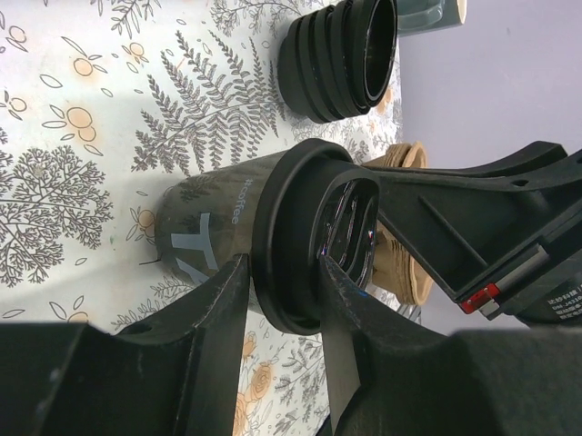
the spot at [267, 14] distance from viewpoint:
284 mm
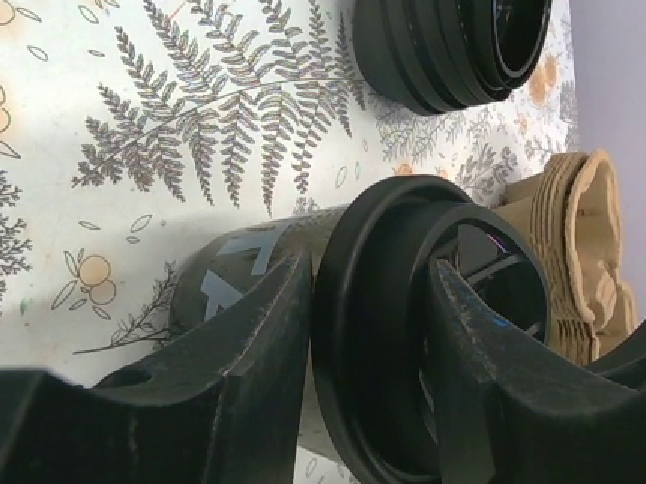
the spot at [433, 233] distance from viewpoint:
145 mm
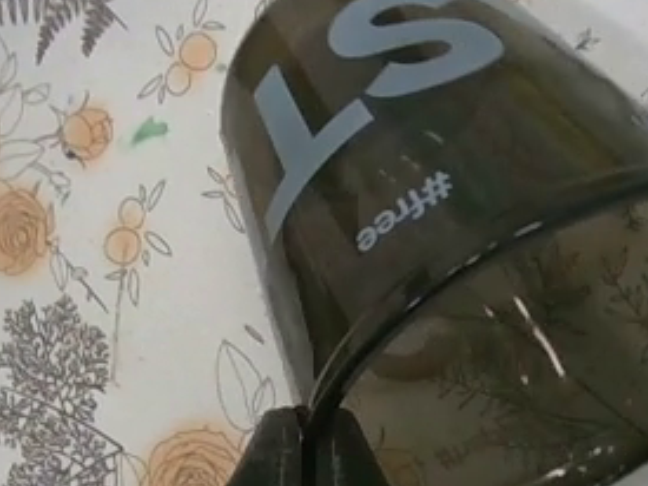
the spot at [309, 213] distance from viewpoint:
141 mm
